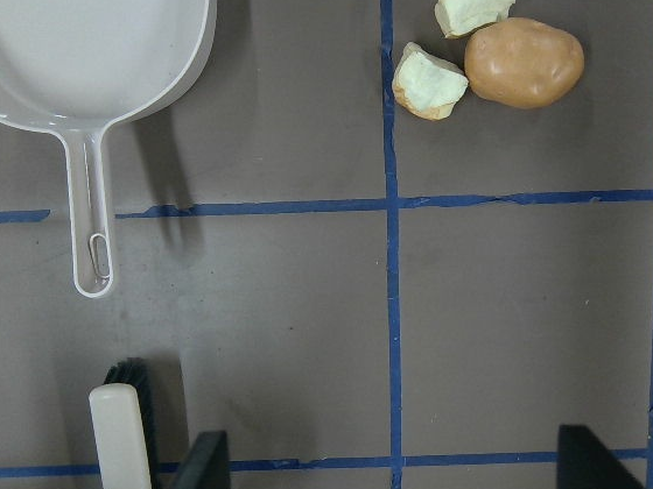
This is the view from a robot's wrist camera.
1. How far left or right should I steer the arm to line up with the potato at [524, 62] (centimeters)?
Right: 12.4cm.
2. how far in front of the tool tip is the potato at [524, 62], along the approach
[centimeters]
Approx. 28.4cm.
